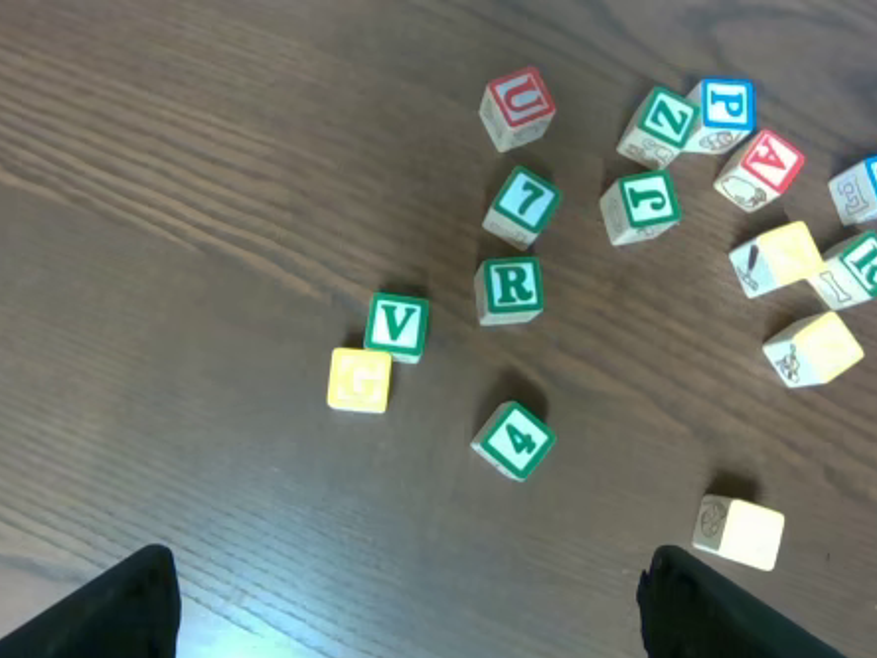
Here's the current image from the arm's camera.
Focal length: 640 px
To line up with the yellow-faced cube at <358, 366>, the gripper should sidestep left.
If the robot picked up the green-framed cube at <512, 443>, it would carry it to the yellow-faced cube at <358, 366> by moving it to the left in the frame.
